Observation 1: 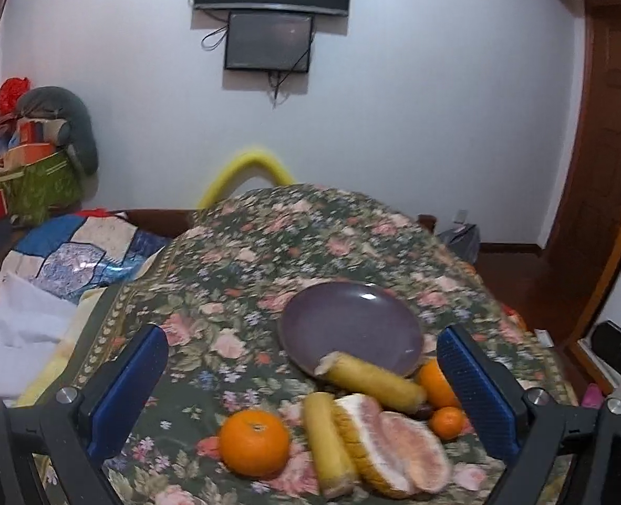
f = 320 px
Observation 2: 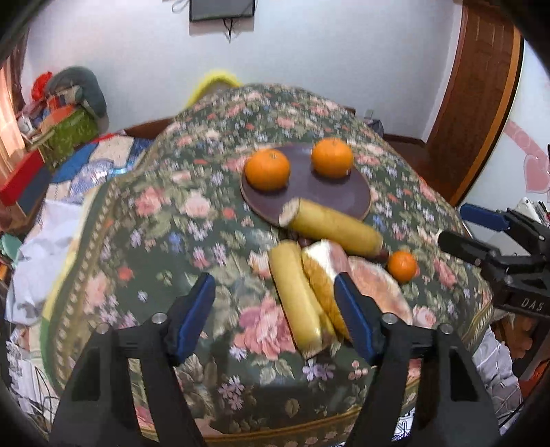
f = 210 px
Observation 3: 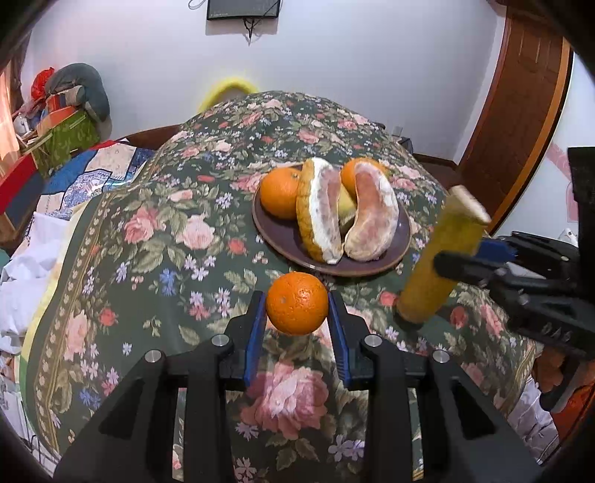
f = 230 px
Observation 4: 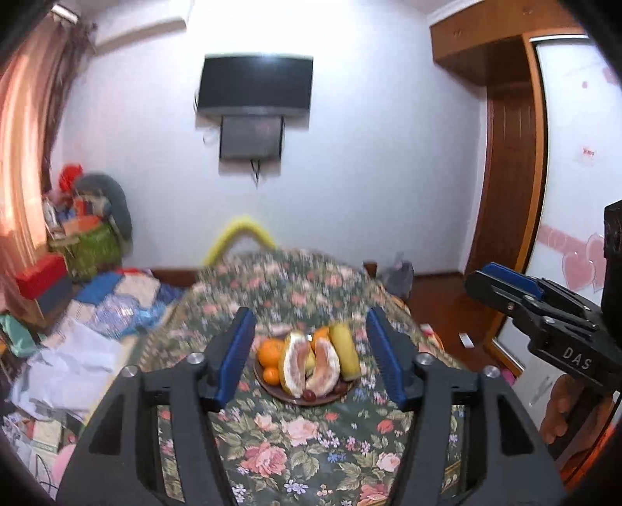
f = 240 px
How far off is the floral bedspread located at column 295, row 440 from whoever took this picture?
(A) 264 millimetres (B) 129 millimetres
(A) 264 millimetres
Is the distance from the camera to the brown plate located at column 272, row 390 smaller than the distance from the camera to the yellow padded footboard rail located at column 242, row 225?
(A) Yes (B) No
(A) Yes
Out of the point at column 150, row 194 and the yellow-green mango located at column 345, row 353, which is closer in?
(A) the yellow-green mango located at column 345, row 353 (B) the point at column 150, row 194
(A) the yellow-green mango located at column 345, row 353
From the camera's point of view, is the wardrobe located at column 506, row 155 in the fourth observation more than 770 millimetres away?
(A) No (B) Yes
(B) Yes
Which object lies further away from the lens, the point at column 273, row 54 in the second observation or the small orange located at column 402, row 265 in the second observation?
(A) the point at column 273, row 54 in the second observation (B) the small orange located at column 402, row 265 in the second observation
(A) the point at column 273, row 54 in the second observation
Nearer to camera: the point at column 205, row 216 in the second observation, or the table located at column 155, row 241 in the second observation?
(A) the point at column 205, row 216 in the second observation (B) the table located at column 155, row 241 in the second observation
(B) the table located at column 155, row 241 in the second observation
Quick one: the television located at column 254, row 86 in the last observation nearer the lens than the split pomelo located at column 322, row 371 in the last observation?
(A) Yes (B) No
(B) No
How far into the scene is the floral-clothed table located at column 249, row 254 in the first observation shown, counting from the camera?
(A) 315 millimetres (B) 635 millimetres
(B) 635 millimetres
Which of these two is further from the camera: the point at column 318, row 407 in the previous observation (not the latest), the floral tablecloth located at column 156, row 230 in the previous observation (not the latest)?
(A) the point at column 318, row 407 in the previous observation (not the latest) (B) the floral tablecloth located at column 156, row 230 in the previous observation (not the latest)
(B) the floral tablecloth located at column 156, row 230 in the previous observation (not the latest)
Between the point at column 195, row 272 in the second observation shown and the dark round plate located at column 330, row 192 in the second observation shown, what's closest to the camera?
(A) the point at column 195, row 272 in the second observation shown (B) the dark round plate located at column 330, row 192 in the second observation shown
(A) the point at column 195, row 272 in the second observation shown
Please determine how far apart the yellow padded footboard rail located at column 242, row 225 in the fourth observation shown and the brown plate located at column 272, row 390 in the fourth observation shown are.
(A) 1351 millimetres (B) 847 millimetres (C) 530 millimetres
(A) 1351 millimetres
